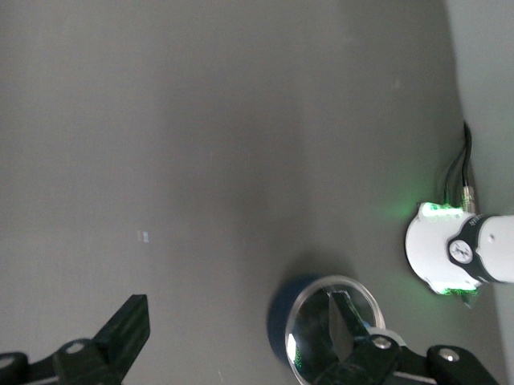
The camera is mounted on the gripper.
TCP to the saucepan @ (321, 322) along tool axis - 0.28 m
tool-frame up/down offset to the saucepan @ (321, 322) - down by 0.15 m
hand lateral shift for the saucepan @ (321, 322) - right by 0.10 m
